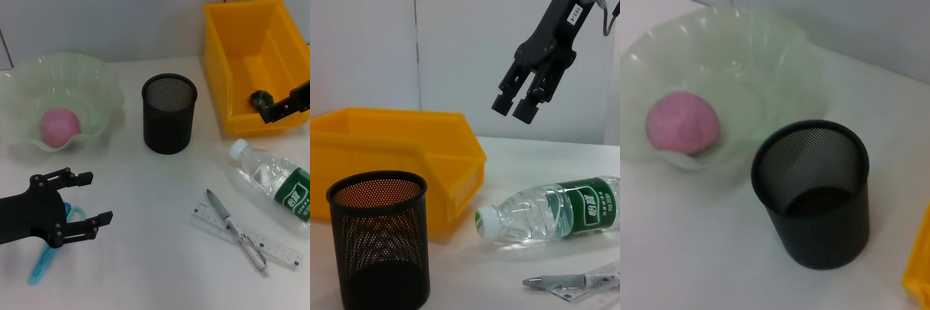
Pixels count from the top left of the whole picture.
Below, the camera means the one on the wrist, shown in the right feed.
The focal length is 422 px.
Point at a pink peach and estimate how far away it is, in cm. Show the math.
Location: (682, 122)
Endpoints: (649, 140), (713, 109)
Size in pixels = √((713 - 649)² + (140 - 109)²) = 71 px
Actual size ≈ 6.4 cm
Distance = focal length × actual size / size in pixels = 422 × 6.4 / 71 = 38.0 cm
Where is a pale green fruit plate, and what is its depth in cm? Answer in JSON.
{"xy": [770, 63], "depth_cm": 47.4}
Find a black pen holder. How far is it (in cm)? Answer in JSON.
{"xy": [815, 196], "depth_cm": 38.7}
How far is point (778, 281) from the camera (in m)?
0.353
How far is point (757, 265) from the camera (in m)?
0.363
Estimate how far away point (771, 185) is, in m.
0.326
